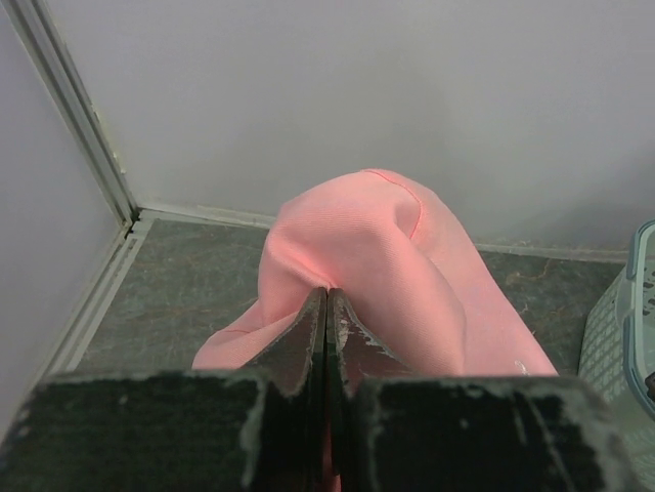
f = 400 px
Tell me if point (49, 200) is nearer to the camera than 0.4 m. Write 1 for yes and 0 for no.
0
How much distance separates the camera from point (234, 272)? Tell me briefly.
From where the picture was taken, point (234, 272) is about 0.626 m away.
At what distance from the camera does point (289, 45) appear? Tell me briefly.
The distance from the camera to point (289, 45) is 0.468 m.
Depth estimate for point (640, 49), please. Tell me briefly.
Point (640, 49) sits 0.428 m from the camera.
